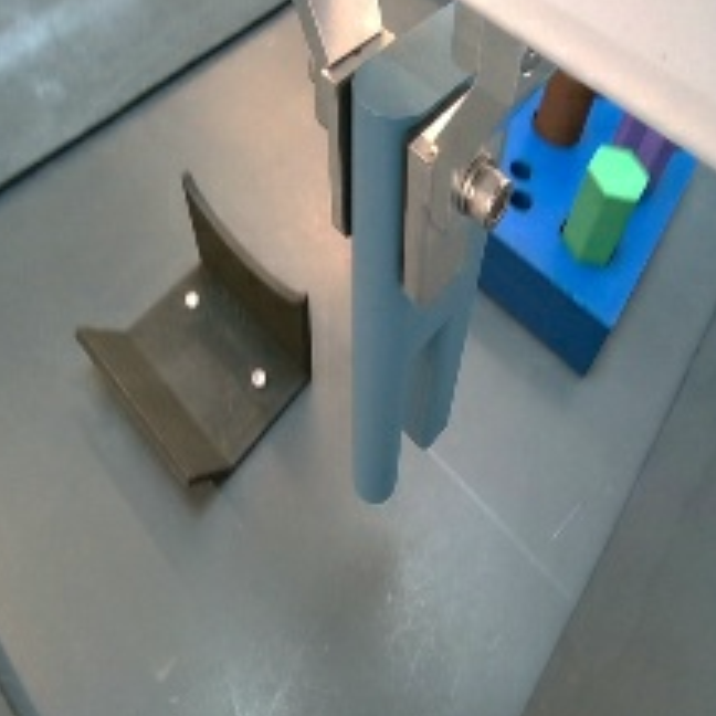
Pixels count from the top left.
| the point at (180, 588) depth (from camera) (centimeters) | 32.0 |
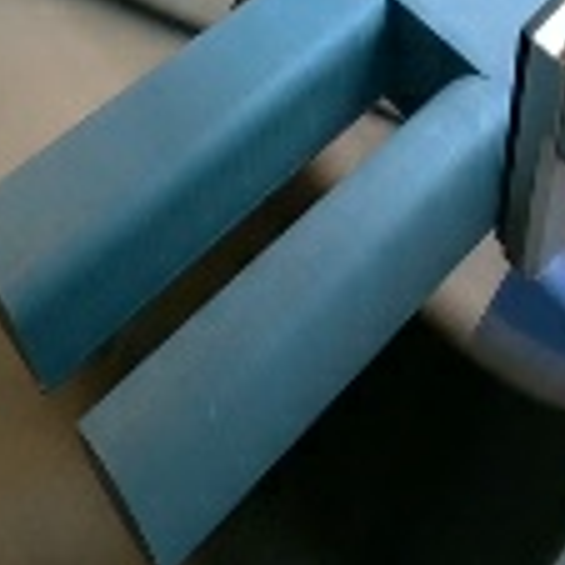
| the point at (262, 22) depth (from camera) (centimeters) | 12.6 |
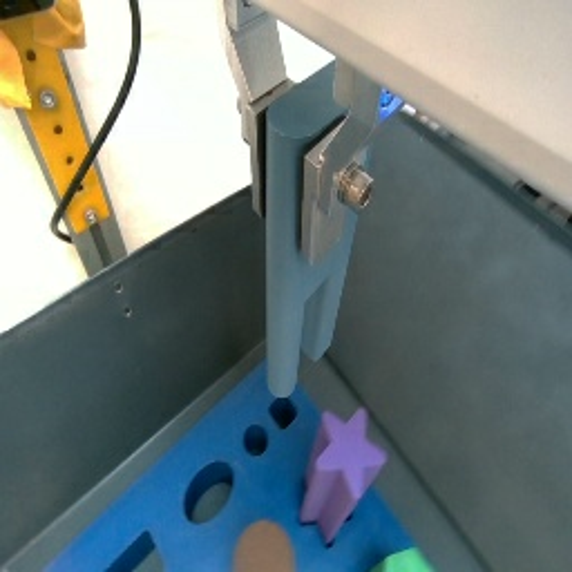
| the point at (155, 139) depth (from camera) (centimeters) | 33.0 |
